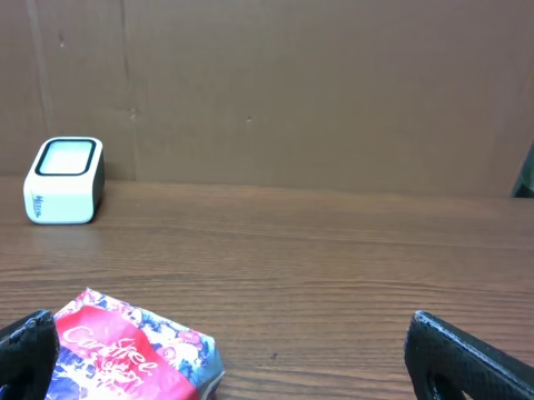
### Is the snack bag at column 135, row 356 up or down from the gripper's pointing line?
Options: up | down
down

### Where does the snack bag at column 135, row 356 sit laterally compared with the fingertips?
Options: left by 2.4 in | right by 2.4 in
left by 2.4 in

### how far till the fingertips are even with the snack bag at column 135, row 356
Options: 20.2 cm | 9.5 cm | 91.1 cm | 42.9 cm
9.5 cm

